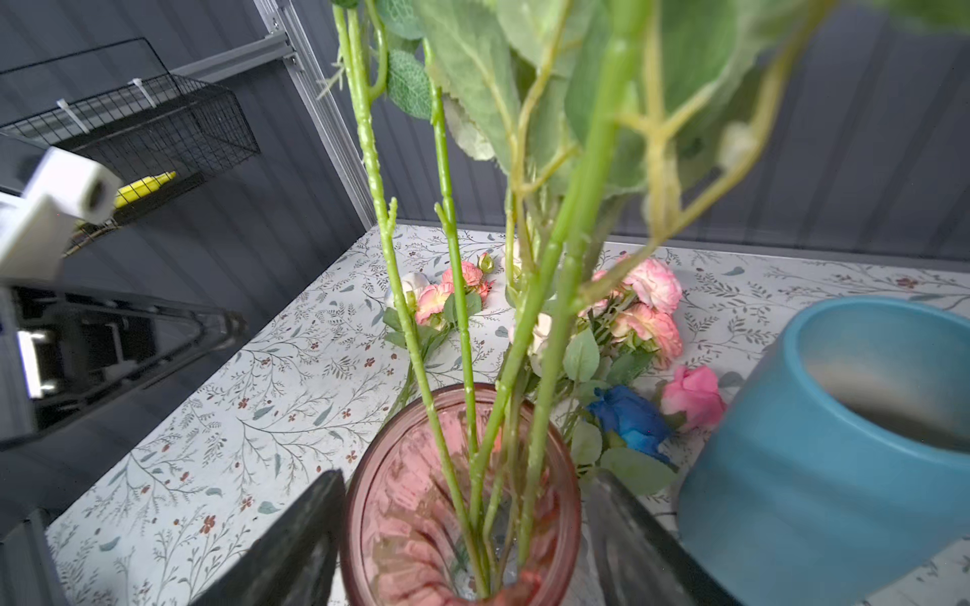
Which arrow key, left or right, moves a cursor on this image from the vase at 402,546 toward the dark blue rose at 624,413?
right

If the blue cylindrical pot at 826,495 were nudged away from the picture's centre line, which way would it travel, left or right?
right

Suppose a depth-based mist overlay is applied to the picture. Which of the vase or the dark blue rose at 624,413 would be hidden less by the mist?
the vase

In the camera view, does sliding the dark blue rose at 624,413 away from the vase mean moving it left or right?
right

